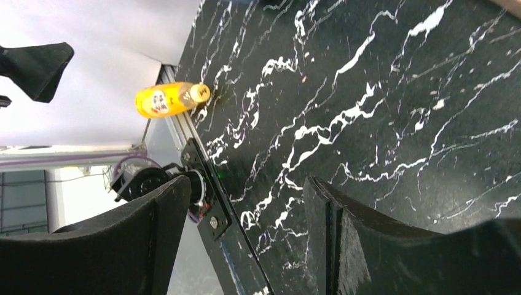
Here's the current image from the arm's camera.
Let me know whether the yellow bottle exceeds 0.1 meters in width. (Y/N)
=> N.
What's the distance to the yellow cap seen at (199,90) from the camera position? Reply in plain English.
=> 0.462 meters, roughly.
Estimate how far from the lens the yellow bottle is. Reply in plain English.
=> Around 0.484 meters.
